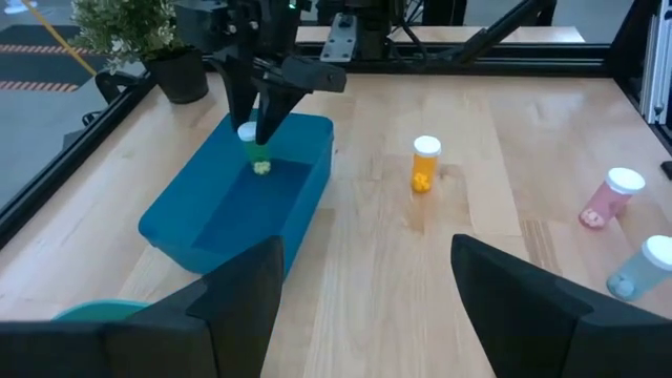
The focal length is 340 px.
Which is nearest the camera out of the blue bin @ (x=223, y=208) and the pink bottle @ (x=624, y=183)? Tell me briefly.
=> The pink bottle is closer to the camera.
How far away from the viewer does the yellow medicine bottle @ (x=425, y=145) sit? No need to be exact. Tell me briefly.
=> Roughly 33 centimeters.
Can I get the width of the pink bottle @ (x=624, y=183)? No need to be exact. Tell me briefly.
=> 3 centimeters wide.
